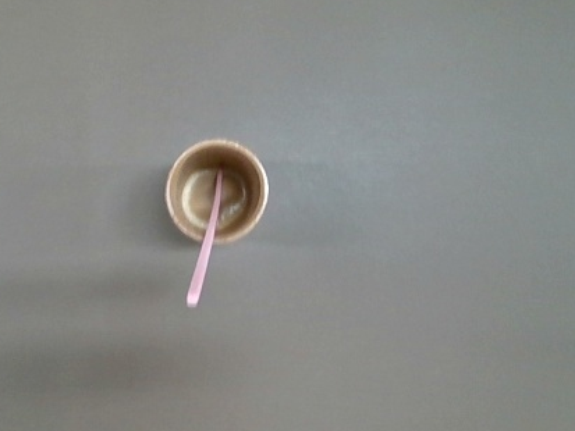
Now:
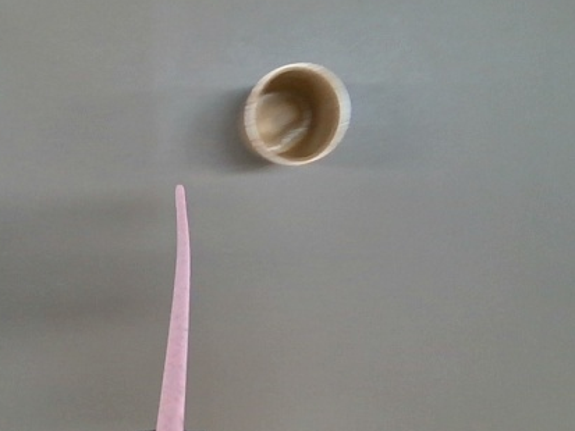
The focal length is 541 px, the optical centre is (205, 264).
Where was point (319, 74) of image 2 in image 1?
[239, 151]
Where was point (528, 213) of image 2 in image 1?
[479, 295]
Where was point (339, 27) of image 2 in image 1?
[275, 106]
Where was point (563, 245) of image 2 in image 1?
[518, 329]
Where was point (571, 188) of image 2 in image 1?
[521, 270]
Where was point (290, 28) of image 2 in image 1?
[226, 107]
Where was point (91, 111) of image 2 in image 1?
[25, 186]
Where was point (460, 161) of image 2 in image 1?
[404, 241]
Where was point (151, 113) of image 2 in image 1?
[86, 188]
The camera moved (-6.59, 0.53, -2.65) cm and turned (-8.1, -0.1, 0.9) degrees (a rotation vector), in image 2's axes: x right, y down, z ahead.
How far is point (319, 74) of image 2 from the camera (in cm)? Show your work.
Match in image 1: (239, 151)
Lens distortion: small
Corrected for the turn = (239, 151) rotated by (8.1, 0.1, -0.9) degrees = (239, 68)
Shift in x = 239 - 319 = -80 px
Pixels from centre = 239 - 205 = 34 px
Depth = (focal length * move right - pixels from centre * move ahead) / shift = (541 * (-6.59) - 34 * (-2.65)) / (-80) = (-3565.19 - (-90.1)) / (-80) = -3475.09 / (-80) = 43.4 cm
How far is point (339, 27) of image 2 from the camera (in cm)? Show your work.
Match in image 1: (275, 106)
Lens distortion: small
Corrected for the turn = (275, 106) rotated by (8.1, 0.1, -0.9) degrees = (277, 18)
Shift in x = 277 - 339 = -62 px
Pixels from centre = 277 - 205 = 72 px
Depth = (focal length * move right - pixels from centre * move ahead) / shift = (541 * (-6.59) - 72 * (-2.65)) / (-62) = (-3565.19 - (-190.8)) / (-62) = -3374.39 / (-62) = 54.4 cm
